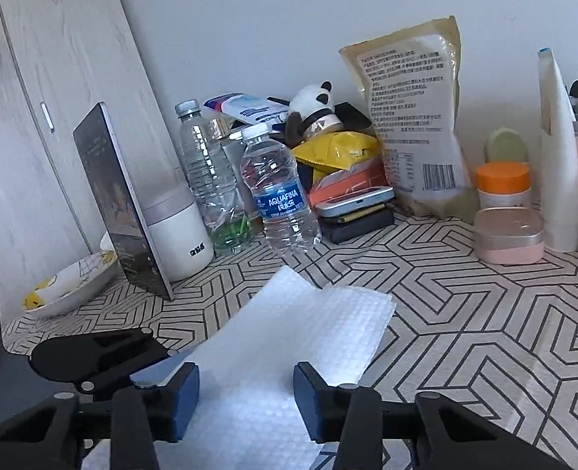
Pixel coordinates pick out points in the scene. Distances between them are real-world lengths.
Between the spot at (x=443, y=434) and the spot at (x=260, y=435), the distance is 8.1 centimeters.
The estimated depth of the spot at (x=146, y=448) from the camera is 5.8 centimeters.
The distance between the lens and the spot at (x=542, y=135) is 26.6 centimeters.
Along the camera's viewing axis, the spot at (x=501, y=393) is 16.5 centimeters out.
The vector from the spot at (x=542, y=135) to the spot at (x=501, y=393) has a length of 23.1 centimeters.
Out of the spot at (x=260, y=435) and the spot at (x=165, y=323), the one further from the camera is the spot at (x=165, y=323).
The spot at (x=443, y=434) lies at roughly 6.5 centimeters from the camera.
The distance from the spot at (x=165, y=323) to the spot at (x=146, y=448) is 30.3 centimeters.
